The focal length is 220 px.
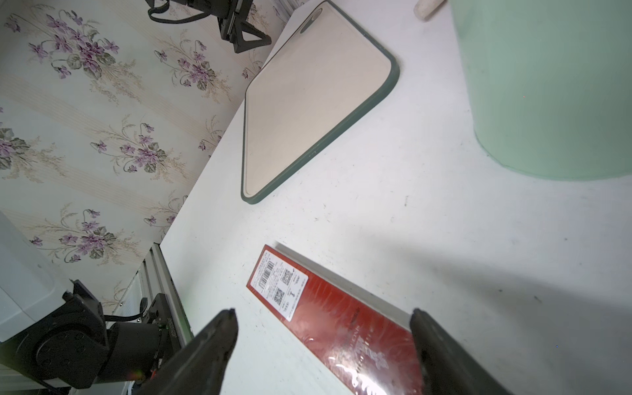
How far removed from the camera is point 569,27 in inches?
2.80

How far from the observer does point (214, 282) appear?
0.308m

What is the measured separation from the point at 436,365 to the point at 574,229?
105 mm

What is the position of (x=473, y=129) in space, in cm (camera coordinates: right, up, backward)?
(11.9, 4.7, -16.6)

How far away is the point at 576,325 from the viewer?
0.338 feet

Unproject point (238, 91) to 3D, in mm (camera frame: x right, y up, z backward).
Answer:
(-232, 297, -668)

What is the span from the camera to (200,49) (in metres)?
0.592

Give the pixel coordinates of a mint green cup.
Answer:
(547, 86)

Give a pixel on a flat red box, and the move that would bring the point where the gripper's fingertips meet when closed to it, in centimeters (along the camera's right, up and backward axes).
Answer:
(334, 325), offset (1.4, -3.6, -6.6)

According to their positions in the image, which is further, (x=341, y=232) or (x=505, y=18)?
(x=341, y=232)

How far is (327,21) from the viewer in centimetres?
42.4

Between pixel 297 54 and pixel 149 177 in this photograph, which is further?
pixel 149 177

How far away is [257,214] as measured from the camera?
31.0 cm

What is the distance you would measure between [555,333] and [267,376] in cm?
20.1

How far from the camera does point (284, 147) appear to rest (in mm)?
329

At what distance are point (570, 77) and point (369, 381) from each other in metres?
0.166

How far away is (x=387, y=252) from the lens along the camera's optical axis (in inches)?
6.77

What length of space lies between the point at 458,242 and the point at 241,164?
1.233ft

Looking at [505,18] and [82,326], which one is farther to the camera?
[82,326]
